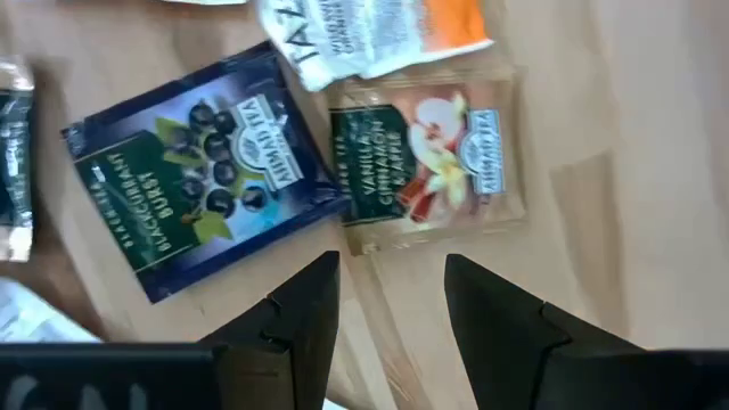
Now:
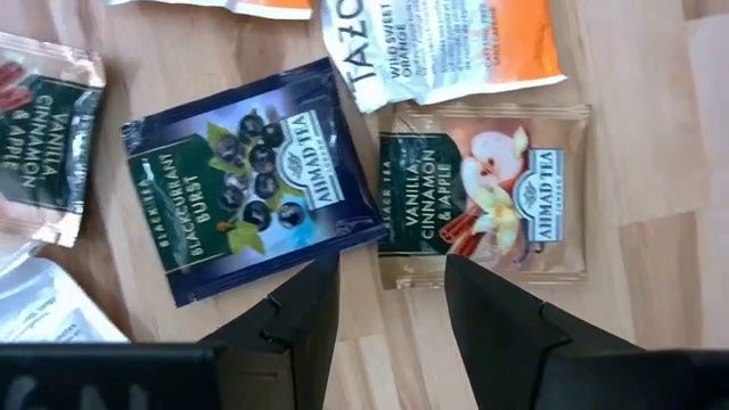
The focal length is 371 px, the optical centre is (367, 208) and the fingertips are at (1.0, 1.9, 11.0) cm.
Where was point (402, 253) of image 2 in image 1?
[365, 221]
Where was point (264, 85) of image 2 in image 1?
[209, 74]
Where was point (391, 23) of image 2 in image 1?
[326, 1]
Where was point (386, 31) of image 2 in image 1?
[323, 10]
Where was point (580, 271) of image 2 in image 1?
[523, 216]
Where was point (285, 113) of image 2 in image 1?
[234, 100]
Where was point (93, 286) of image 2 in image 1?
[58, 297]
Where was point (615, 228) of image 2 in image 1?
[547, 173]
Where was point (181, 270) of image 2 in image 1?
[151, 267]
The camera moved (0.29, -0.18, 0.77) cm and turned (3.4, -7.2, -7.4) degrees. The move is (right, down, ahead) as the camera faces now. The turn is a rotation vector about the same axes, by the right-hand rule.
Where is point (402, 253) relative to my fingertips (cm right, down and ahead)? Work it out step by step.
Same point in image 1: (365, 221)
Lens distortion: small
With the camera's turn undone = (365, 221) rotated by (-3.4, 7.2, 7.4) degrees = (409, 246)
Shift in x = 409 - 402 = 7 px, too small to triangulate
Estimated depth ≈ 13.1 cm
Right of the camera = (x - centre x) · depth / focal length = (402 - 367) · 13.1 / 371 = 1.2 cm
Down from the camera = (y - centre y) · depth / focal length = (253 - 208) · 13.1 / 371 = 1.6 cm
From the fingertips = (right, down, depth) - fingertips = (1.2, 1.6, 13.1) - (1.0, 1.9, 11.0) = (0.2, -0.3, 2.1) cm
Between the fingers? no
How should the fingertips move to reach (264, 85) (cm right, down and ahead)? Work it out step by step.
Same point in image 1: (209, 74)
Lens distortion: small, but the parallax is too slight for a reliable depth
Estimated depth ≈ 12.8 cm
Right of the camera = (x - centre x) · depth / focal length = (264 - 367) · 12.8 / 371 = -3.6 cm
Down from the camera = (y - centre y) · depth / focal length = (85 - 208) · 12.8 / 371 = -4.2 cm
From the fingertips = (right, down, depth) - fingertips = (-3.6, -4.2, 12.8) - (1.0, 1.9, 11.0) = (-4.6, -6.1, 1.8) cm
Between the fingers? no
